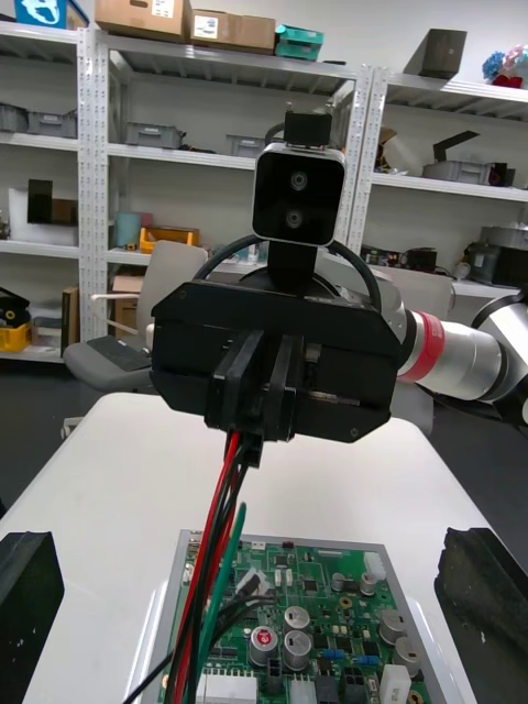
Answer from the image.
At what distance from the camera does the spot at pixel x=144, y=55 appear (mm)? 2329 millimetres
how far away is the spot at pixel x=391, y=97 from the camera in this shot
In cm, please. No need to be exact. 263 centimetres
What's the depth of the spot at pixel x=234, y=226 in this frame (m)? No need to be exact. 3.00 metres
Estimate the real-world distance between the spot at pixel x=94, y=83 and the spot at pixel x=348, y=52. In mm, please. 1485 millimetres
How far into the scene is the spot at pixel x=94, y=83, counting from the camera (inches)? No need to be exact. 93 inches
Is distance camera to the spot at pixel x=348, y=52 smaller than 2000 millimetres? no
